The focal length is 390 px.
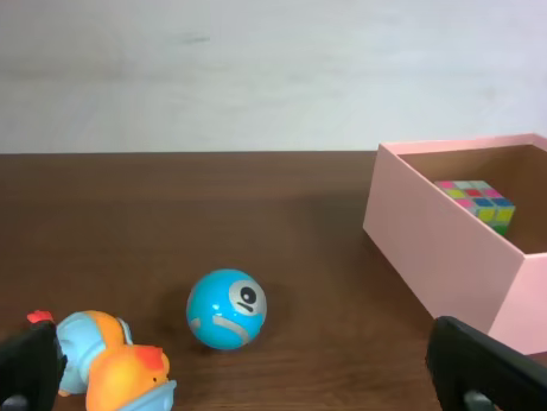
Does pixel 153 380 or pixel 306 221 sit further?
pixel 306 221

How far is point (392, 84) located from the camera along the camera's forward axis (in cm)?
59.3

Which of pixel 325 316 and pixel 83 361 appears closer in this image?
pixel 83 361

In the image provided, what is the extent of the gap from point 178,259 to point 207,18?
1.103 feet

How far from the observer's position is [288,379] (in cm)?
27.3

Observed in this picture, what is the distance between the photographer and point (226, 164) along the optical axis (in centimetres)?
57.5

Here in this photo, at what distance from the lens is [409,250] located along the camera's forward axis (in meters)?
0.355

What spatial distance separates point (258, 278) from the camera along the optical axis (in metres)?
0.363

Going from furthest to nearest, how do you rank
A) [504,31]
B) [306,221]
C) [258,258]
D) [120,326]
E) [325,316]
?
[504,31] → [306,221] → [258,258] → [325,316] → [120,326]

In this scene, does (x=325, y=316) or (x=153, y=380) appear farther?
(x=325, y=316)

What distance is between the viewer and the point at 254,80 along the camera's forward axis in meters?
0.564

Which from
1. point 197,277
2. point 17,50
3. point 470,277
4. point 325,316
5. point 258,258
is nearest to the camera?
point 470,277

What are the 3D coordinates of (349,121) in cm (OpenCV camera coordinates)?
(11.9, -13.2, 61.6)

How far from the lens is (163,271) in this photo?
1.193 ft

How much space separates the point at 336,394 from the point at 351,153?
43.0 cm

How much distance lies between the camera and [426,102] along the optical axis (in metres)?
0.613

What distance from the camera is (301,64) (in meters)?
0.561

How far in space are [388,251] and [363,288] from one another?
5.7 centimetres

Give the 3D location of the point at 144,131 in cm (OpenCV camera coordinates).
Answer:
(-20.1, -11.5, 58.5)

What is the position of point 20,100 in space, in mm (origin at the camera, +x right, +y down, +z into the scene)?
(-372, -155, 539)

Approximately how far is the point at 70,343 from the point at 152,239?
0.185 m

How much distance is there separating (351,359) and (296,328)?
1.90 inches

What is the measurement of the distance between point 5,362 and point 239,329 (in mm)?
200
